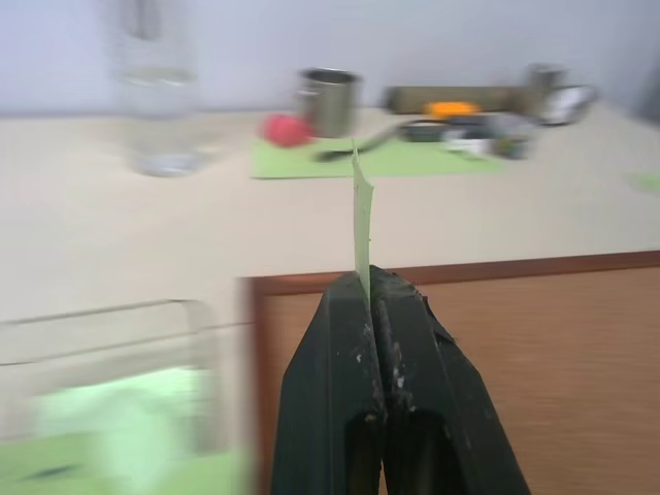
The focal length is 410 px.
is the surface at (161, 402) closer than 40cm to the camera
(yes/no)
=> Yes
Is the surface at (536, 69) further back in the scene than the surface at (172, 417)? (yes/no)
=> Yes
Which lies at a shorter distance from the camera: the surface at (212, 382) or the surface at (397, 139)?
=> surface at (212, 382)
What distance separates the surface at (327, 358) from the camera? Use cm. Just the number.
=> 6.5
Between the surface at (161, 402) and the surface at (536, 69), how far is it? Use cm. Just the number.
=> 69.4
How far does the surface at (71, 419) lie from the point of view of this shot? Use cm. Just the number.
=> 19.9
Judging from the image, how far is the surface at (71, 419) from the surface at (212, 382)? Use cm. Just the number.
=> 7.0
